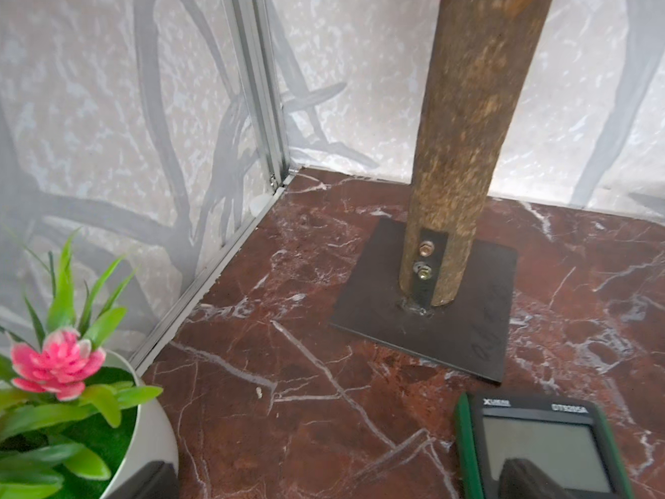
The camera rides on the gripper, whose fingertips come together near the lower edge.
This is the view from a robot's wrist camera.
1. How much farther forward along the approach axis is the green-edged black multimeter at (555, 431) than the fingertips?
8.2 cm
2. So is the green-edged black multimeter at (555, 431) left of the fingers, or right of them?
right
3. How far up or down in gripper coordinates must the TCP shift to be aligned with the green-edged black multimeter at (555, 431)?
7.7 cm down
